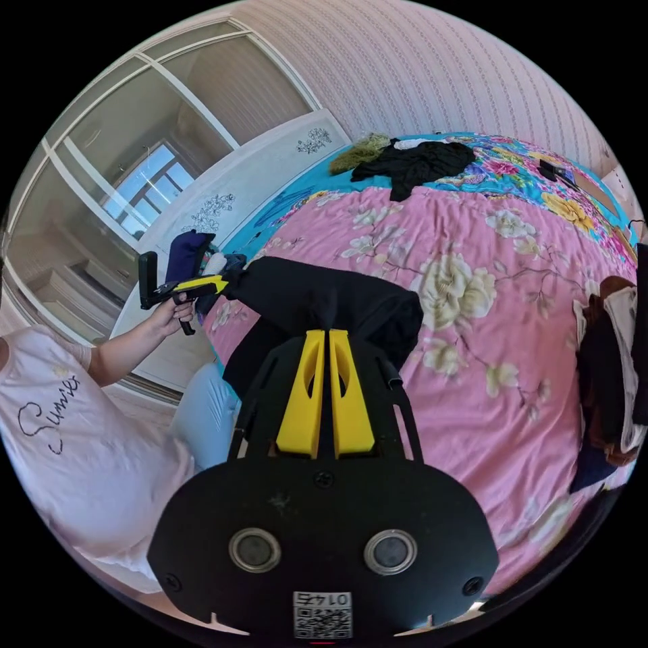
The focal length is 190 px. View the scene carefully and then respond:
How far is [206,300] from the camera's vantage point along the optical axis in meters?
0.821

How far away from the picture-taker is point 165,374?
1373 mm

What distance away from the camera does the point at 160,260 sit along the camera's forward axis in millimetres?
961

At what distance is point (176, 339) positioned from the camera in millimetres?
1369

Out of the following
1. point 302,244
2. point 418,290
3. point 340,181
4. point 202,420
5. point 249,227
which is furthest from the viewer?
point 249,227

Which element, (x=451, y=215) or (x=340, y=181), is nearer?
(x=451, y=215)

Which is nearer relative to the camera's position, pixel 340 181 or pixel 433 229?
pixel 433 229

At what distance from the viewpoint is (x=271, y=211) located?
116.6 centimetres

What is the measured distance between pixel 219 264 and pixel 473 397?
102.0cm

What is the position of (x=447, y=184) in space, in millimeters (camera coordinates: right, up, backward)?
(466, 538, -481)

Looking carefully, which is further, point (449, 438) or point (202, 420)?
point (202, 420)

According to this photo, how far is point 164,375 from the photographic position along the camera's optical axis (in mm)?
1364

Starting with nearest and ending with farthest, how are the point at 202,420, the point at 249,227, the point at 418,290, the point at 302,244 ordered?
the point at 418,290 → the point at 202,420 → the point at 302,244 → the point at 249,227

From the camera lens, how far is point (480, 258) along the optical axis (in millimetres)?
314

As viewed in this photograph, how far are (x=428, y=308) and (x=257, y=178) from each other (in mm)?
1531

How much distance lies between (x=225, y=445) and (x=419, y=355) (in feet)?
1.988

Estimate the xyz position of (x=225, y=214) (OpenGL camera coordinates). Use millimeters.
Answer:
(-685, 832, -1112)

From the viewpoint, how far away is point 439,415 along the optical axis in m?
0.236

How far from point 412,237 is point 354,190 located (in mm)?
521

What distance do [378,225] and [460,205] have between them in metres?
0.269

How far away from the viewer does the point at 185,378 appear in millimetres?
1521

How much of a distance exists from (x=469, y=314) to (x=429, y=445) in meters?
0.234

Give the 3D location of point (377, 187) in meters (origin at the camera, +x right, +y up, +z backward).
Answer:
(0.235, 0.600, -0.643)
